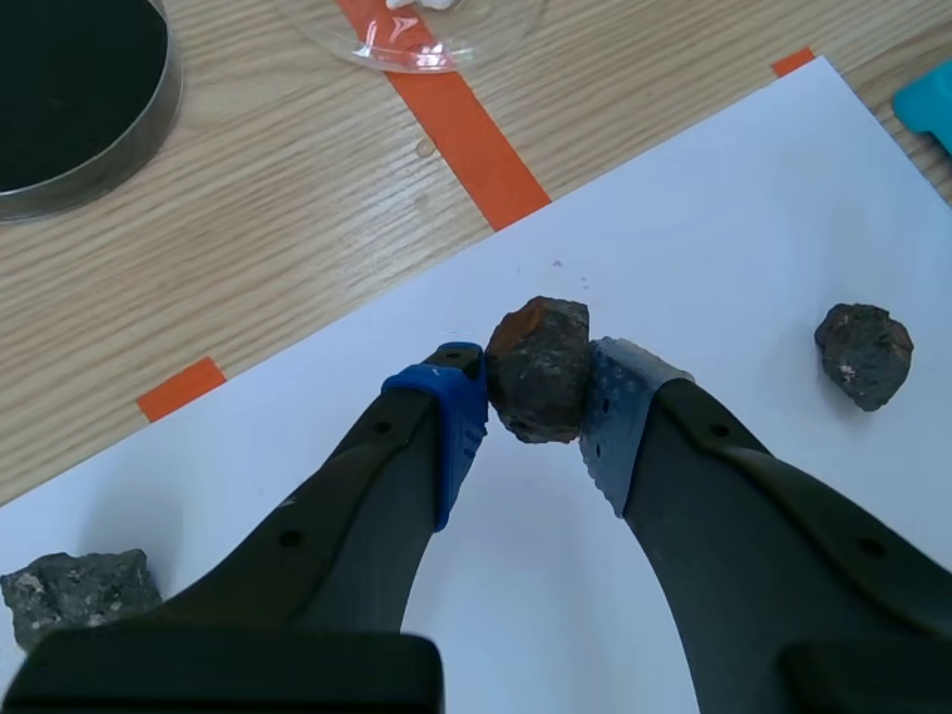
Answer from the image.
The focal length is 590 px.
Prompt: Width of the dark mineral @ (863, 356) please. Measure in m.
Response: It's about 0.026 m across.

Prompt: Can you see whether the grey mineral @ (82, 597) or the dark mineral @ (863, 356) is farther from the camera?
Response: The dark mineral is more distant.

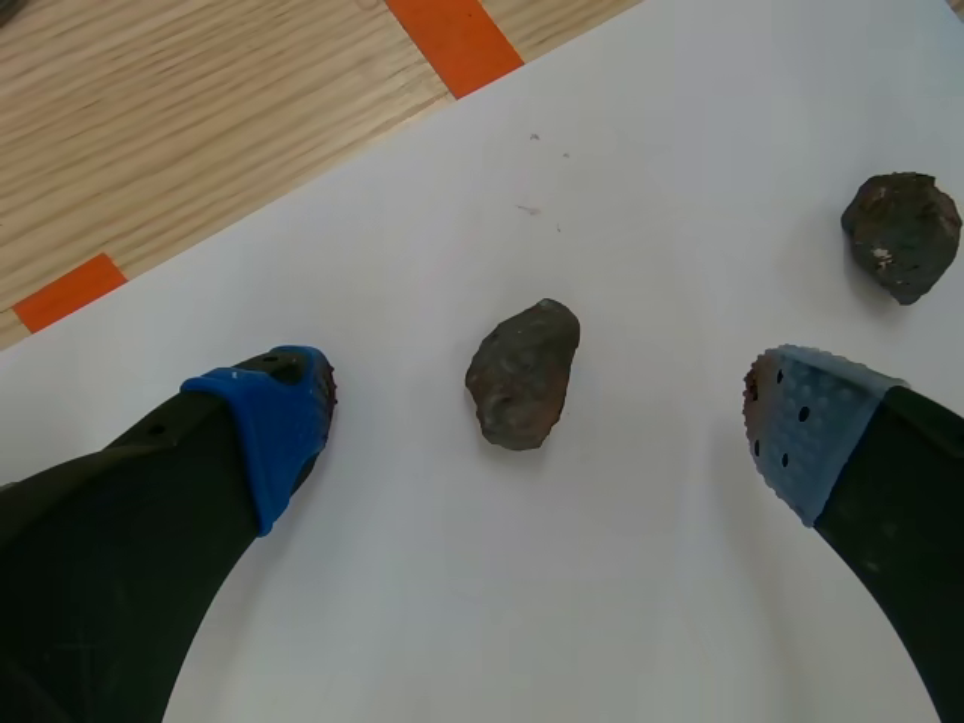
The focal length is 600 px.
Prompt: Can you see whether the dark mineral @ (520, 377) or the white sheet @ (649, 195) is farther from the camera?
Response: The white sheet is more distant.

